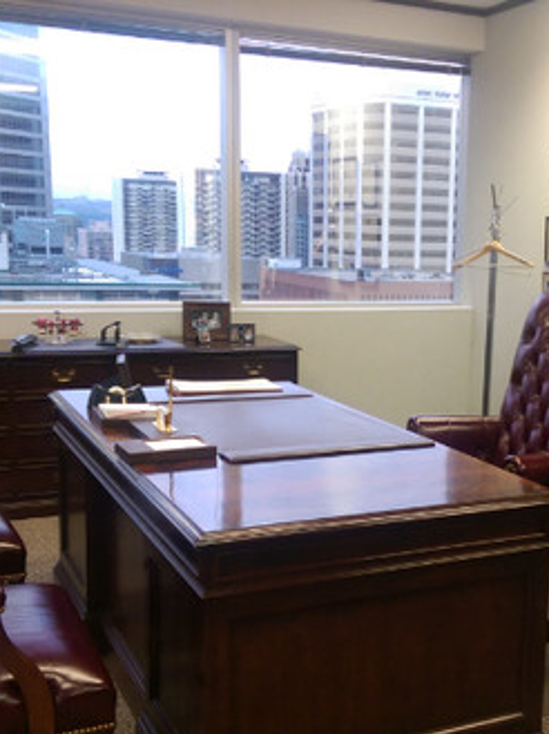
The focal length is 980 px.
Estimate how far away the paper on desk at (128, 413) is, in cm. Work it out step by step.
Edges: (94, 411), (162, 412)
Physical size ≈ 20.6 cm
Size in pixels = √((162 − 94)² + (412 − 411)²) = 68 px
Distance = focal length × physical size / size in pixels = 980 × 20.6 / 68 = 296.9 cm
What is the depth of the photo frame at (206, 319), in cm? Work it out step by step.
Edges: (182, 322), (231, 322)
Physical size ≈ 26.4 cm
Size in pixels = 231 − 182 = 49 px
Distance = focal length × physical size / size in pixels = 980 × 26.4 / 49 = 528.0 cm
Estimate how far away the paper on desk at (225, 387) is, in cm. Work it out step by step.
Edges: (167, 388), (281, 385)
Physical size ≈ 41.5 cm
Size in pixels = √((281 − 167)² + (388 − 385)²) = 114 px
Distance = focal length × physical size / size in pixels = 980 × 41.5 / 114 = 356.8 cm
